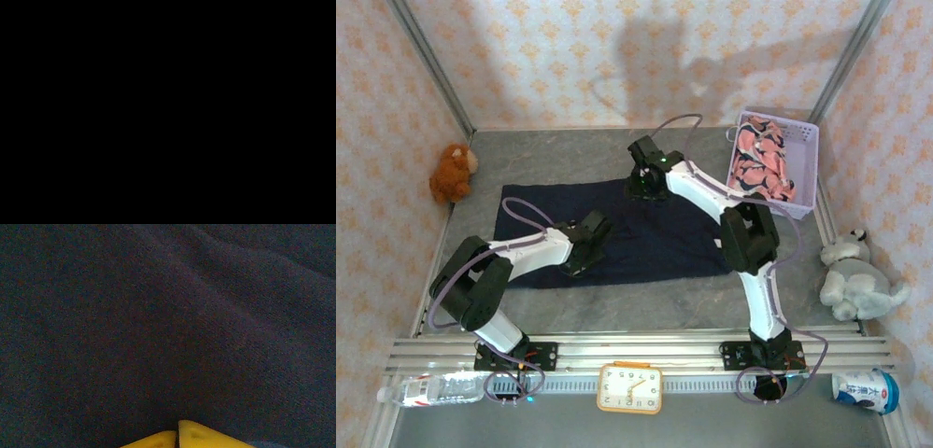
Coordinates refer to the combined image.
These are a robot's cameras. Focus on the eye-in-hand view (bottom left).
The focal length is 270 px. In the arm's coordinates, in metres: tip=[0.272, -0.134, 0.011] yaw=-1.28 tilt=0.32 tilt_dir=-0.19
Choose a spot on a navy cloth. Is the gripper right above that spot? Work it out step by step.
Navy cloth: pixel (176, 297)
Going straight down, the gripper lands at: (175, 434)
Error right in the picture: about 0.001 m
Error up in the picture: about 0.049 m
Picture right, in the arm's axes = (cos(yaw), sin(yaw)) = (cos(-1.28), sin(-1.28)) = (0.287, -0.958)
Picture up, in the arm's axes = (-sin(yaw), cos(yaw)) = (0.958, 0.287)
Move = error right * picture right + error up * picture up = 0.001 * (0.287, -0.958) + 0.049 * (0.958, 0.287) = (0.047, 0.013) m
Goal = tip + move = (0.272, -0.134) + (0.047, 0.013) = (0.319, -0.121) m
Distance to move = sqrt(0.047^2 + 0.013^2) = 0.049 m
Lined up (within 0.02 m)? 0.049 >= 0.02, so no
